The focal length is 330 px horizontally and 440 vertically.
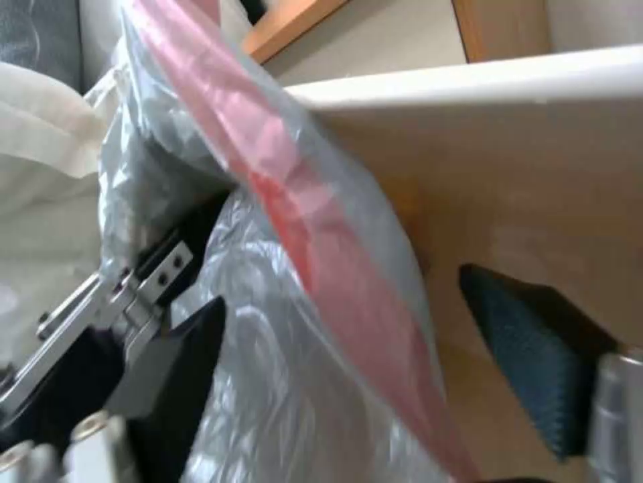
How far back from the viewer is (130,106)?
0.14 metres

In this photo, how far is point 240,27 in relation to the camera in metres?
0.65

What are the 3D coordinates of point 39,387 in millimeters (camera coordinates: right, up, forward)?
(-113, -43, 129)

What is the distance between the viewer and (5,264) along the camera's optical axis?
338mm

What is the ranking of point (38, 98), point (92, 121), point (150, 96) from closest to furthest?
point (150, 96)
point (38, 98)
point (92, 121)

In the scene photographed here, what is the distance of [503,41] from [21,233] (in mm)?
507

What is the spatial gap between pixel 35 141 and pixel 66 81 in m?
0.28

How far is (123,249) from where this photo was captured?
0.529 ft

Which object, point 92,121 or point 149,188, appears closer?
point 149,188

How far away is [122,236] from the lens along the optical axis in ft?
0.53

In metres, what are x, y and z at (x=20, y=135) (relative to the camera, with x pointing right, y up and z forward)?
(-0.290, 0.078, 0.310)

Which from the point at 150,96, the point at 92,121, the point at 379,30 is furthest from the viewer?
the point at 92,121

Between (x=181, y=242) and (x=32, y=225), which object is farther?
(x=32, y=225)

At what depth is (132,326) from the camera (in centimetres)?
15.4

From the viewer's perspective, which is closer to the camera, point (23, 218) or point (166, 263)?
point (166, 263)

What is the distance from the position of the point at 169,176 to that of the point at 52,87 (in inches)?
12.16

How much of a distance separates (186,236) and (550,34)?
583 mm

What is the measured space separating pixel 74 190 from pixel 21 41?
25.6 cm

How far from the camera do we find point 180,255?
0.17m

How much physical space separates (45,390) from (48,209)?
11.81 inches

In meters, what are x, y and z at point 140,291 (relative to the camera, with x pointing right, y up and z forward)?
(-0.088, -0.017, 0.157)

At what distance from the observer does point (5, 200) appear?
1.052 ft

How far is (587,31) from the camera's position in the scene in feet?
1.58
